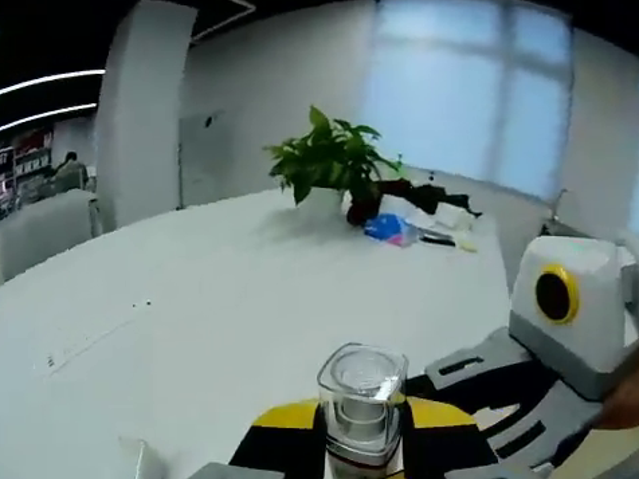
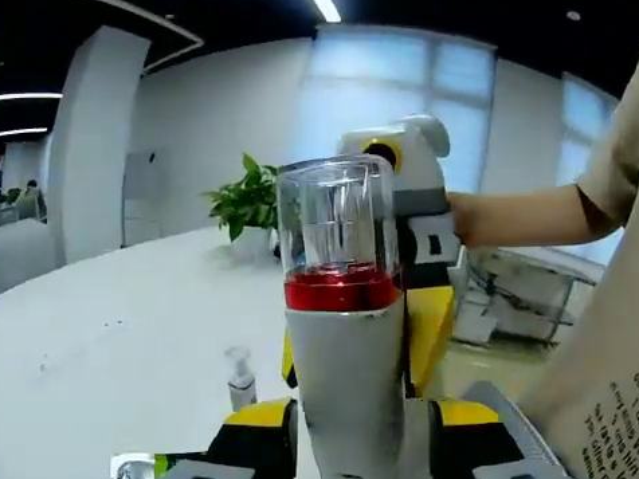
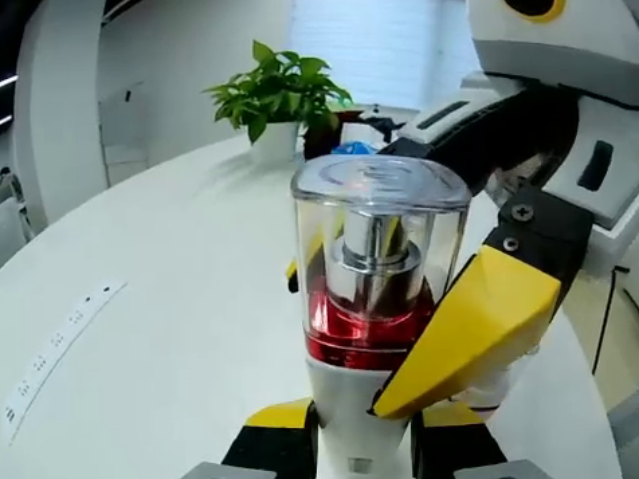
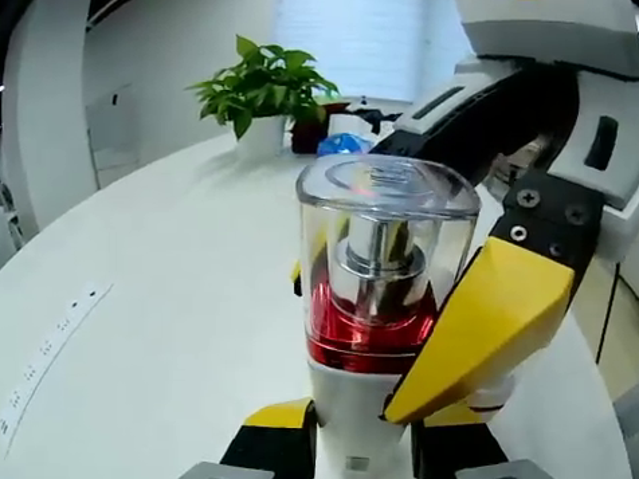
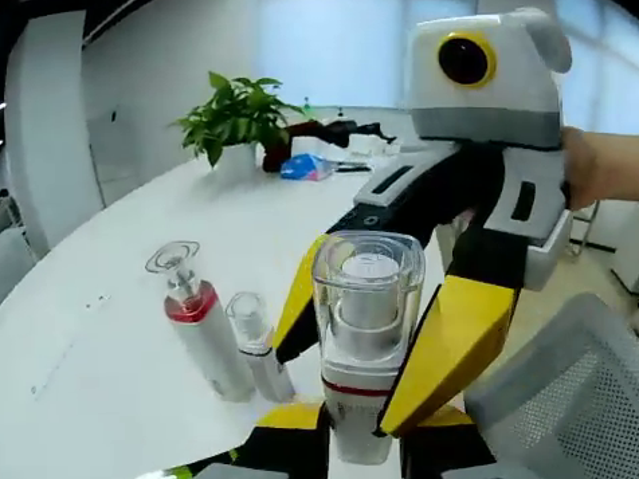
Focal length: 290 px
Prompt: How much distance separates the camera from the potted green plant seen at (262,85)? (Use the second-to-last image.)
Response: 0.65 m

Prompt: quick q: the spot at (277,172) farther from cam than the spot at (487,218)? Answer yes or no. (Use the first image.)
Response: no

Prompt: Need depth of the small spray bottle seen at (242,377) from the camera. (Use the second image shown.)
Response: 0.28 m

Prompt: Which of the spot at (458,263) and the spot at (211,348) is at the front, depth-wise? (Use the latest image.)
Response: the spot at (458,263)

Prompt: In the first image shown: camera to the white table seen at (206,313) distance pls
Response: 0.43 m

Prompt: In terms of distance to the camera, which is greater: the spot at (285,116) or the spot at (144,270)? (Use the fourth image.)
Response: the spot at (285,116)

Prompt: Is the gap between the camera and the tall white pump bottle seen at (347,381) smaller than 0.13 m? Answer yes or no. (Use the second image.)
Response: yes

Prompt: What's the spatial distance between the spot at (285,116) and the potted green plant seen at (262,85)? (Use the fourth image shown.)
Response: 0.11 m

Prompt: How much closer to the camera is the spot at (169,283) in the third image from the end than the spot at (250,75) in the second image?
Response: 2.02 m

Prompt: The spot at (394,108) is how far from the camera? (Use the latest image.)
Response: 1.89 m

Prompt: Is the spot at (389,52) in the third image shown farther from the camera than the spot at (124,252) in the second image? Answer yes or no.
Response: yes

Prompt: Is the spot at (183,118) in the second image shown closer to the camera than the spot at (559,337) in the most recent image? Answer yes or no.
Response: no

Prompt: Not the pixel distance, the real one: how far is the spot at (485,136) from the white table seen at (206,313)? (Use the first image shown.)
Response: 2.02 m

